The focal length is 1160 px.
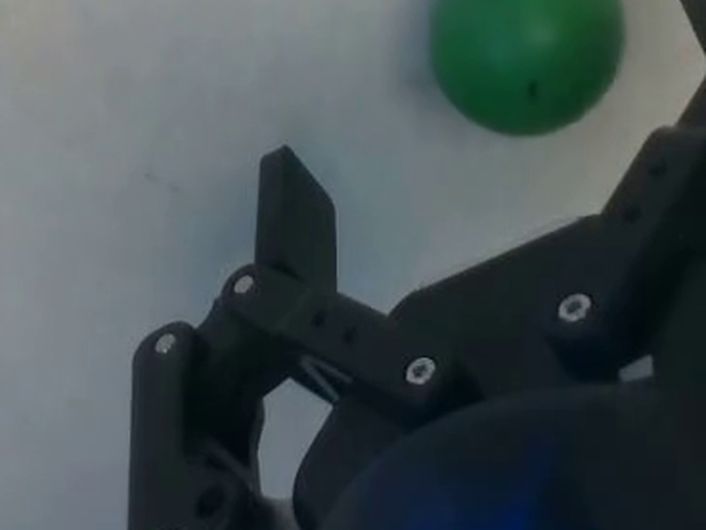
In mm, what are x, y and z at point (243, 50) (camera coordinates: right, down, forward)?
(-27, -53, 286)

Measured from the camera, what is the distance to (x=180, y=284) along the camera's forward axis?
0.341 m

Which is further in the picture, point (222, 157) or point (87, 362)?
point (87, 362)

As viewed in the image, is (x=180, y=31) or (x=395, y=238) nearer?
(x=180, y=31)

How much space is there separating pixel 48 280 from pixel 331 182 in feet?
0.296

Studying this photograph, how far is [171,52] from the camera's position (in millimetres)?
287

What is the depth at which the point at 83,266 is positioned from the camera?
1.100ft

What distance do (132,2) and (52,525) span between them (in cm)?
22.0

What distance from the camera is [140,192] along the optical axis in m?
0.317

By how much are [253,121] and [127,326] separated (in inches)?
3.42

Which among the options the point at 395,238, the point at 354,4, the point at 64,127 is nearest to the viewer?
the point at 354,4

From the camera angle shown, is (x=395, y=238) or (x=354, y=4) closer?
(x=354, y=4)

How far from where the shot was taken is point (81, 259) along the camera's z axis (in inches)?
13.13

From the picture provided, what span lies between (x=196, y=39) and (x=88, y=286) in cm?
9.2

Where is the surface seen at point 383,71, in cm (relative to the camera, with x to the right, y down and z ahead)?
(0.8, -4.9, 29.1)

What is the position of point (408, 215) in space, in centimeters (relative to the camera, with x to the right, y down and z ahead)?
(1.5, -1.4, 32.4)

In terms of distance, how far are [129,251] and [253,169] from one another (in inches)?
1.87

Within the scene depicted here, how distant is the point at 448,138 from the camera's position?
306 millimetres

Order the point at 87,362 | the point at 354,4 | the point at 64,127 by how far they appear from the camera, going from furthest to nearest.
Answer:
the point at 87,362 → the point at 64,127 → the point at 354,4

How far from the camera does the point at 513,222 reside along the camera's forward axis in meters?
0.326

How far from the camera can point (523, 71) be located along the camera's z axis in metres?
0.244

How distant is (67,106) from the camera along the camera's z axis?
29.7cm

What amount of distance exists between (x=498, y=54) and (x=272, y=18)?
0.208 feet
